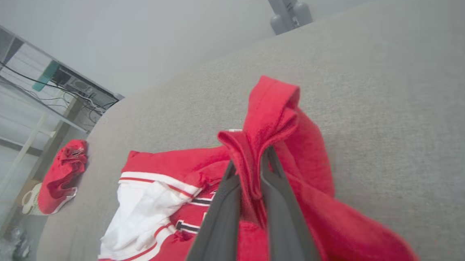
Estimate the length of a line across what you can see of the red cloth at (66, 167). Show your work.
Physical span ≈ 19.1 cm
Opposite edges: (47, 213), (79, 140)
Span in the image = √((79 − 47)² + (213 − 140)²) = 80 px
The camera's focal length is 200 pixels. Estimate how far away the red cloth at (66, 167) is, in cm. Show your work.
Depth = focal length × physical span / span in the image = 200 × 19.1 / 80 = 47.8 cm
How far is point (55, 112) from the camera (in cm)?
147.9
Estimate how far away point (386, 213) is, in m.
0.136
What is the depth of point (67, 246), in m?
0.355
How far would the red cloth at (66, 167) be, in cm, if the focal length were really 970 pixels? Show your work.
Depth = focal length × physical span / span in the image = 970 × 19.1 / 80 = 231.6 cm
